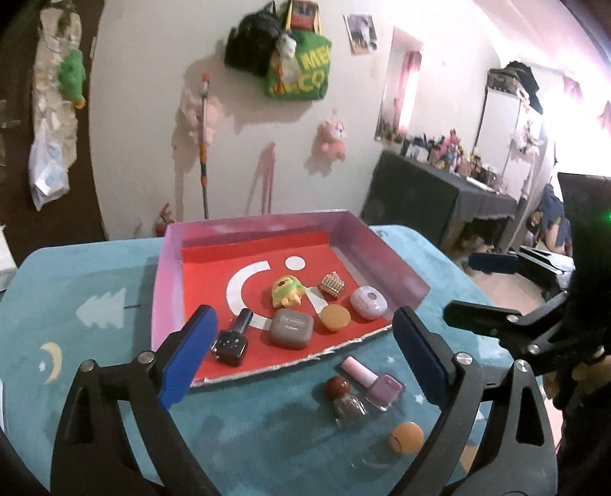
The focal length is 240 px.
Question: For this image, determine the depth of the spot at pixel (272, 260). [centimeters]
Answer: Roughly 38.3 centimeters from the viewpoint.

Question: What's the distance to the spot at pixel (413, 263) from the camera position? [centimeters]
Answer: Roughly 43.7 centimeters.

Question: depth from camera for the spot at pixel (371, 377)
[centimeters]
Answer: Estimated at 21.5 centimeters.

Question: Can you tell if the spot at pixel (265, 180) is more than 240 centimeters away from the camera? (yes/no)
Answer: no

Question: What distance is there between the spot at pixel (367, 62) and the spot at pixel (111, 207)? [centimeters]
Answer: Somewhere around 178.5 centimeters.

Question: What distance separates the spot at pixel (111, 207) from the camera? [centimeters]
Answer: Its depth is about 104.6 centimeters.

